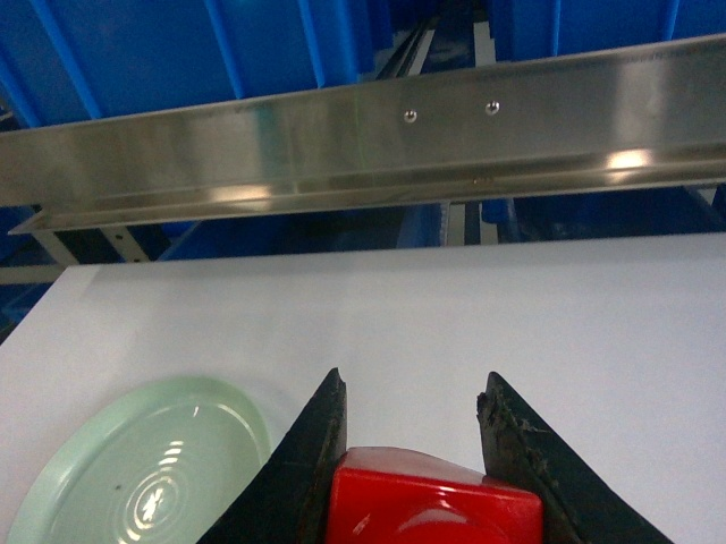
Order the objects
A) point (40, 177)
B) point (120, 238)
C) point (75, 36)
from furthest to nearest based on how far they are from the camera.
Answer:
point (120, 238), point (40, 177), point (75, 36)

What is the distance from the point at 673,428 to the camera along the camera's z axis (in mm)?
285

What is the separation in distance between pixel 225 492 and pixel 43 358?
0.272m

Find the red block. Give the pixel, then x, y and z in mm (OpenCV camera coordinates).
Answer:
(431, 503), at (9, 34, 68)

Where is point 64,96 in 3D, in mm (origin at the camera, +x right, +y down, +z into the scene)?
(-248, -149, 363)

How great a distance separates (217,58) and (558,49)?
0.233 metres

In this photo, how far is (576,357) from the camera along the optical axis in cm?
33.3

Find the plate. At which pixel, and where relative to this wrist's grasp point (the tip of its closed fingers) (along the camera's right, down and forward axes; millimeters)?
(137, 477), offset (-175, 118, 218)

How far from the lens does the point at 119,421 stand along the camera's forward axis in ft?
1.147

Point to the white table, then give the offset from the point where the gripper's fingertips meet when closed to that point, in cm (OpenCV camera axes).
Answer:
[545,329], offset (12.7, 1.6, 25.4)

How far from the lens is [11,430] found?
38.4 cm

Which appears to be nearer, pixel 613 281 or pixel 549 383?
pixel 549 383

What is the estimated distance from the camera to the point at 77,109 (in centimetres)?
36.8

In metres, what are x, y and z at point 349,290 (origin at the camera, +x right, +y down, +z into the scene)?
(-0.020, 0.009, 0.423)

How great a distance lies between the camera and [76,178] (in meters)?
0.408

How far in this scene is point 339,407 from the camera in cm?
8.5

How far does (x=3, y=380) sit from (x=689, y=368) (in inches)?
23.01

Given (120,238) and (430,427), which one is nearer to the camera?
(430,427)

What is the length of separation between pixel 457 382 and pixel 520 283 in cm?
11.2

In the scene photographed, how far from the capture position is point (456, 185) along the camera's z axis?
0.360 meters
